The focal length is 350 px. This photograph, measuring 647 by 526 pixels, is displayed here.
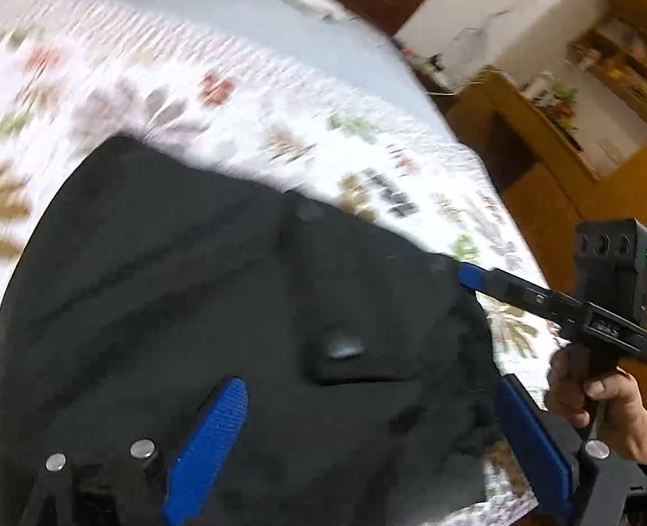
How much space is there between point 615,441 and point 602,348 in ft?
0.352

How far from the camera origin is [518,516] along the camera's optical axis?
229 mm

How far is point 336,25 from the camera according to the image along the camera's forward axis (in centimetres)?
103.3

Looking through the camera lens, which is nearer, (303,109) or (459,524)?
(459,524)

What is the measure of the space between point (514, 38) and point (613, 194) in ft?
4.655

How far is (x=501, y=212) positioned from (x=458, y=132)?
1.739 meters

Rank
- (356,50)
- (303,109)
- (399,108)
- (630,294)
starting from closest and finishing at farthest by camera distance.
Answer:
(630,294)
(303,109)
(399,108)
(356,50)

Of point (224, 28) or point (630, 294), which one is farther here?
point (224, 28)

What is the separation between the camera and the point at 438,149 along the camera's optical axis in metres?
0.692

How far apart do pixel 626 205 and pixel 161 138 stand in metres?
1.810

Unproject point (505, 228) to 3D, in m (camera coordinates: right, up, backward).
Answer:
(0.375, 0.078, -0.643)

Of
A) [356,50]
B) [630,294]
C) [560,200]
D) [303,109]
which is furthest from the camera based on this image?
[560,200]

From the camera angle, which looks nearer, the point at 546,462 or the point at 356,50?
the point at 546,462

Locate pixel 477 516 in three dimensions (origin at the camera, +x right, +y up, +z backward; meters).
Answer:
(0.127, -0.219, -0.215)

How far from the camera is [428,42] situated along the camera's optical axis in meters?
1.797

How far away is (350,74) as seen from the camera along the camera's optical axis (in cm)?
71.4

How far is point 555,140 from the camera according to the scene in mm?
1527

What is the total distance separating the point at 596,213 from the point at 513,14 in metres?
1.532

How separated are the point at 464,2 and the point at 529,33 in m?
0.621

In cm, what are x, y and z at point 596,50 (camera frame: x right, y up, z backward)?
(198.7, 171.6, -161.5)

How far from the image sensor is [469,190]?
644 millimetres

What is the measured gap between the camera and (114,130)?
27.2cm

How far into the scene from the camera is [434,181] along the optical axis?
0.552 m
